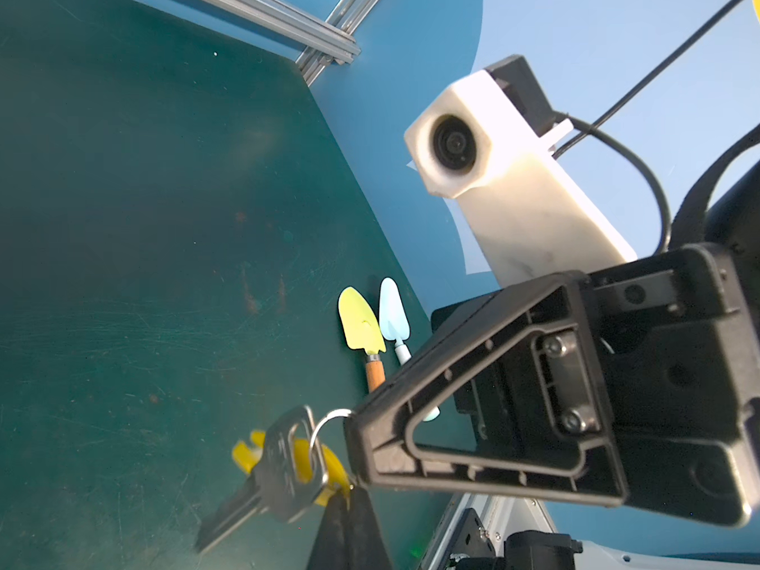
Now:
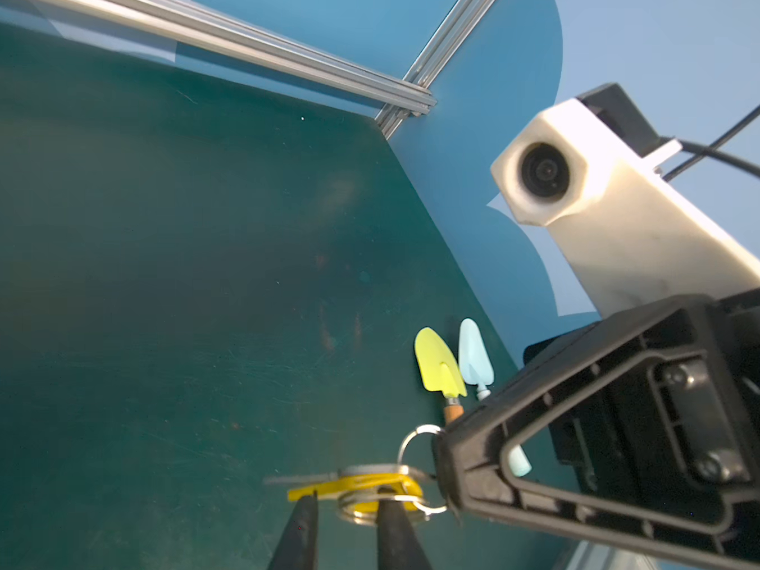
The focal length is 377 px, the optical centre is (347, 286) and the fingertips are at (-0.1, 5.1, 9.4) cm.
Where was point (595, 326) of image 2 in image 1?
[492, 298]
